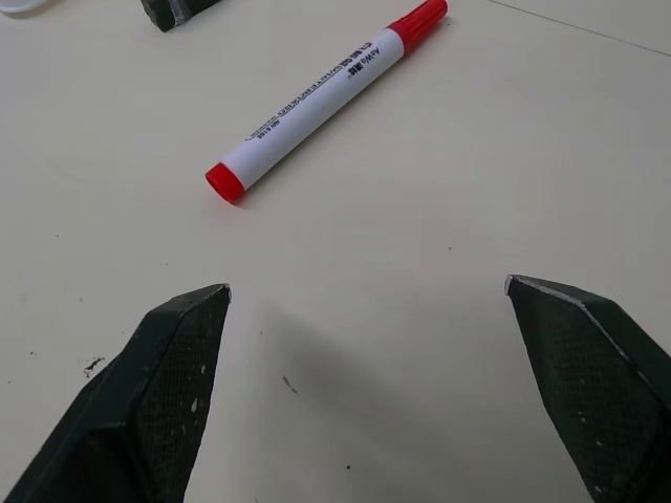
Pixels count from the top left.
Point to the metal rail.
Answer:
Metal rail not visible
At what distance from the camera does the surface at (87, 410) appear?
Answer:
57 mm
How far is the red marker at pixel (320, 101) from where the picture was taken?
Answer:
167 mm
